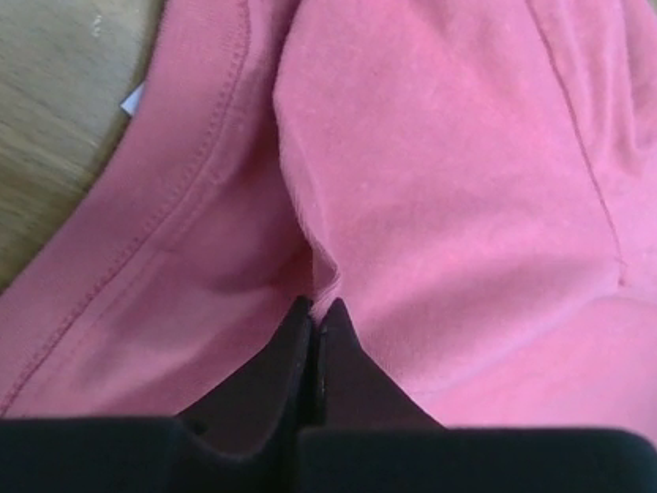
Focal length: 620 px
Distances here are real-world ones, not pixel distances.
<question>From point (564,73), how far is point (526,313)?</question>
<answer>About 93mm apart.</answer>
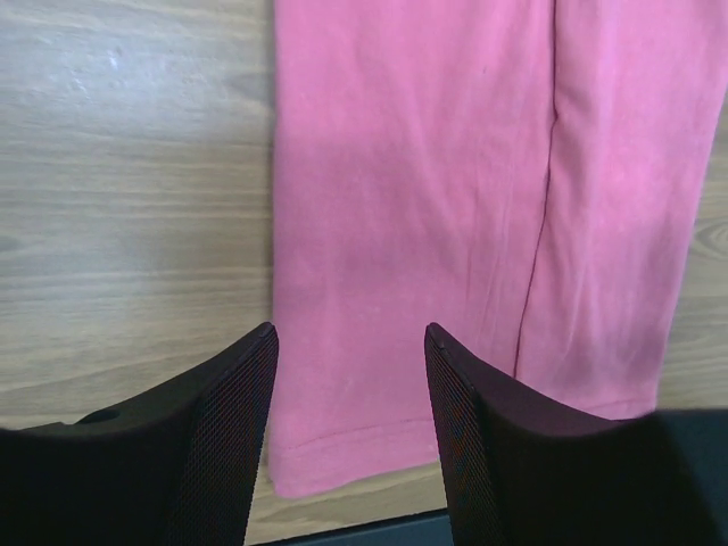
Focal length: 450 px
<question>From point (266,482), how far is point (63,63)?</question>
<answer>About 218mm apart.</answer>
